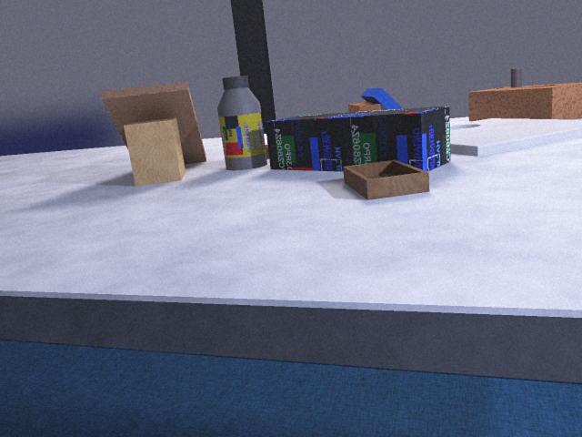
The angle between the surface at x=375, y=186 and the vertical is 0°.
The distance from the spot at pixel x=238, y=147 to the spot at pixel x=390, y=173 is 8.1 inches.
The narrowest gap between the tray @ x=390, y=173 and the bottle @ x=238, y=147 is 6.7 inches.
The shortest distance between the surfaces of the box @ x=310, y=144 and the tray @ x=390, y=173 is 0.4 inches.
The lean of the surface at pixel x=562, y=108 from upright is 0°.
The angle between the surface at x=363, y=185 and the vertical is 1°.
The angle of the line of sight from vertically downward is 75°.
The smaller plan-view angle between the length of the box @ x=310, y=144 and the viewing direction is 48°.
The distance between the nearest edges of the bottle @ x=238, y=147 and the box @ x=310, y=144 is 1.1 inches.
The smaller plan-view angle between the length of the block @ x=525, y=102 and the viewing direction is 20°.
